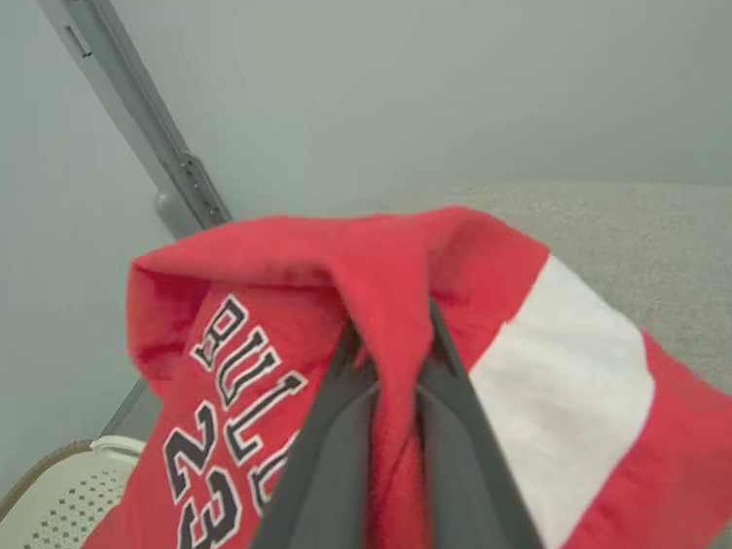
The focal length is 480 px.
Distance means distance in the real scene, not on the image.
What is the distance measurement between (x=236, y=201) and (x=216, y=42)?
27.0 centimetres

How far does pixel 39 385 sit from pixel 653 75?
74.4 centimetres

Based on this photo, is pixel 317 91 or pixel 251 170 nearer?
pixel 317 91

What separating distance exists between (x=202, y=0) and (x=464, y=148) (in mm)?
365

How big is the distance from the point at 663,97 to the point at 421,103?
260 mm

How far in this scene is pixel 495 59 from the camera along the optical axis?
0.511m

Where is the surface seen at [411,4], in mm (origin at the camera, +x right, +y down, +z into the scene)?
(48, -287, 502)

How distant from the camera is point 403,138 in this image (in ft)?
2.033

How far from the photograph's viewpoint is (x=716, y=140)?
48.8 cm

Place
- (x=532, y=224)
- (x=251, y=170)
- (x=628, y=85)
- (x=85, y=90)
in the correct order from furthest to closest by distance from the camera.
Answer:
1. (x=251, y=170)
2. (x=85, y=90)
3. (x=628, y=85)
4. (x=532, y=224)

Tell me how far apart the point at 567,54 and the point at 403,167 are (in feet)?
0.798

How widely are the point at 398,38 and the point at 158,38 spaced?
332 millimetres

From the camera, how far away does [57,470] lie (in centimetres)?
53.7

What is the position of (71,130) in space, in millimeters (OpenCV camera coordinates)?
(-340, -166, 553)

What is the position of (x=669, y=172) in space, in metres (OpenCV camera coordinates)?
(0.345, -0.116, 0.527)

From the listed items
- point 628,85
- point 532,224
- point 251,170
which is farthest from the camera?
point 251,170

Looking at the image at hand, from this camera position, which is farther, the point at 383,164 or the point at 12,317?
the point at 383,164

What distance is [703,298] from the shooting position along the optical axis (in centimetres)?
22.0

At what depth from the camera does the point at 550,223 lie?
292 millimetres

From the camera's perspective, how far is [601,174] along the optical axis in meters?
0.558

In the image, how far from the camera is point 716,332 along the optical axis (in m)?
0.205

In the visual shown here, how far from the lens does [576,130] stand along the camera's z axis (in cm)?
53.3

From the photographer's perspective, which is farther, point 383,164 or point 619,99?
point 383,164
